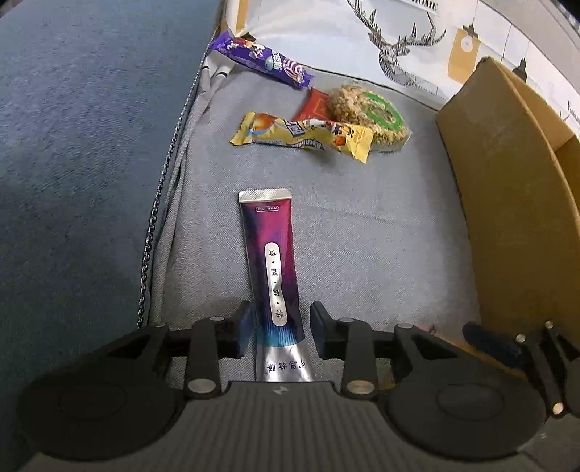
> For point [461, 329] and point [169, 150], whose distance to the camera is larger?
point [461, 329]
> For point [303, 108] and point [103, 239], whose distance to the camera is larger?
point [303, 108]
> For point [309, 289] and point [455, 106], whose distance to the camera is larger?
point [455, 106]
> What's the straight distance from point [461, 329] over to point [103, 239]? Report lengths in inches.
10.8 in
